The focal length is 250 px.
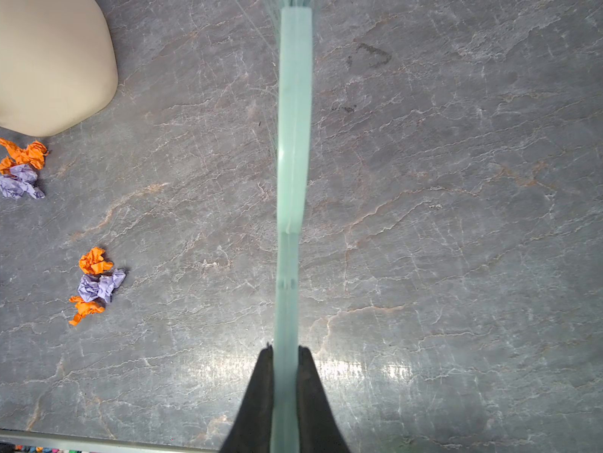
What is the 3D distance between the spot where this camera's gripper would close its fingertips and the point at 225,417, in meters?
0.26

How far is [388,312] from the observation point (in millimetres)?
275

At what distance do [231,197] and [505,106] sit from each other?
0.31 metres

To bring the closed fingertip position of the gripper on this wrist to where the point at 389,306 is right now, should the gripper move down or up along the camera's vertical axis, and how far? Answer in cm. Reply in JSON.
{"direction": "down", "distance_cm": 3.0}

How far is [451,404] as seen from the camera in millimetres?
261

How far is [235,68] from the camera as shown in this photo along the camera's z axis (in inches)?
12.83

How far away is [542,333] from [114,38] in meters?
0.64

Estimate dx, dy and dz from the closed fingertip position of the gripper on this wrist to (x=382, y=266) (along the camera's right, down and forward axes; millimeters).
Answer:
(93, -8, 184)

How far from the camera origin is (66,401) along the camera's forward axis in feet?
1.06

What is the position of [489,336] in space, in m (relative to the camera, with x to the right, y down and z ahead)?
(0.179, 0.099, 0.261)

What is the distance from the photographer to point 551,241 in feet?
0.86

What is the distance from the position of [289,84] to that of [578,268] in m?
0.33

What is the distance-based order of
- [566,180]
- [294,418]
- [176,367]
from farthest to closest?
1. [176,367]
2. [566,180]
3. [294,418]

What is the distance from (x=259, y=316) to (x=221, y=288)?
0.06 m

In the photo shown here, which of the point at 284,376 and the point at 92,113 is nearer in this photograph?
the point at 284,376

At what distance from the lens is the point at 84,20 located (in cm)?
30.8

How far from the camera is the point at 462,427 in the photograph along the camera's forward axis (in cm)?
25.8

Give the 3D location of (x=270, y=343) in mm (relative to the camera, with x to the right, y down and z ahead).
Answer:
(-37, 123, 290)

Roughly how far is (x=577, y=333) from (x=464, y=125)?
20.7cm

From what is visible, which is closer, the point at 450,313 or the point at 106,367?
the point at 450,313

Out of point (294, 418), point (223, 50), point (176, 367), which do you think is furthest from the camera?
point (223, 50)

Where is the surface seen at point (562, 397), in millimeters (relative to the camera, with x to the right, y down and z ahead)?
(231, 143, 250)

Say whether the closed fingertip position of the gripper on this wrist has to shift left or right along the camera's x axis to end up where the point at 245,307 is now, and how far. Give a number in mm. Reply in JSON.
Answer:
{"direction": "left", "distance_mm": 58}

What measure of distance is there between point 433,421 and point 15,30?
553 millimetres

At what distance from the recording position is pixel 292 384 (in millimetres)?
76

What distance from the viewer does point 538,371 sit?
0.25 m

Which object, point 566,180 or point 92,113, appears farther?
point 92,113
